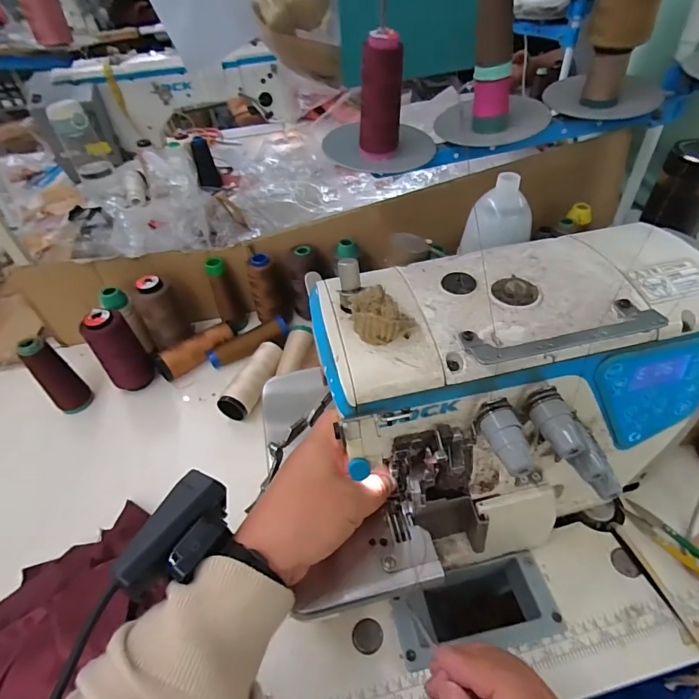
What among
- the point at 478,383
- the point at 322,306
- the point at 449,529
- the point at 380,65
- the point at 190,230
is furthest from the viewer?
the point at 190,230

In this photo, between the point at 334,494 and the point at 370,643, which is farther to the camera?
the point at 370,643

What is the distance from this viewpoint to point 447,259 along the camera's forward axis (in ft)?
1.036

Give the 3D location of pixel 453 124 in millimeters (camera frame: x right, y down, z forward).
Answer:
(123, -264, 493)

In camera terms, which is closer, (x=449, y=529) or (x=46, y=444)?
(x=449, y=529)

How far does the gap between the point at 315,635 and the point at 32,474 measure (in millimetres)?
387

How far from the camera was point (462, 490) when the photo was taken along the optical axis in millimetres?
318

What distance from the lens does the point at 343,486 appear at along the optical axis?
0.276m

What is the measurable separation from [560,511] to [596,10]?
50.4cm

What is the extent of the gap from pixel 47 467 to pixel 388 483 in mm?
440

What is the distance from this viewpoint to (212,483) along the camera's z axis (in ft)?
0.872

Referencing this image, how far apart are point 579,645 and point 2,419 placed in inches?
26.52

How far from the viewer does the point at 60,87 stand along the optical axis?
942 mm

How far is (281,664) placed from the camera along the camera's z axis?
346 mm

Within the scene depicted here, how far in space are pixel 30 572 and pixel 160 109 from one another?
98.8cm

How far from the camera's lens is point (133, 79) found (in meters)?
0.949

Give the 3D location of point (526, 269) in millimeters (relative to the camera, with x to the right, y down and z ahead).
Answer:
(123, -56, 291)

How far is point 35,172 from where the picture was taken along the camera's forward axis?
1.145 meters

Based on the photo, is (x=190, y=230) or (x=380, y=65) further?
(x=190, y=230)

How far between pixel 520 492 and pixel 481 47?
0.426 m

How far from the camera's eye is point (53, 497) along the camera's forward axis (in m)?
0.498

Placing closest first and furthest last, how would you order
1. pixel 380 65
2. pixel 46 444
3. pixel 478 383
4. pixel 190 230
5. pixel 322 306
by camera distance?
pixel 478 383 < pixel 322 306 < pixel 380 65 < pixel 46 444 < pixel 190 230

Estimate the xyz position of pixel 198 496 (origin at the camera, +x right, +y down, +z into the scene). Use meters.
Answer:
(-0.091, 0.089, 0.260)
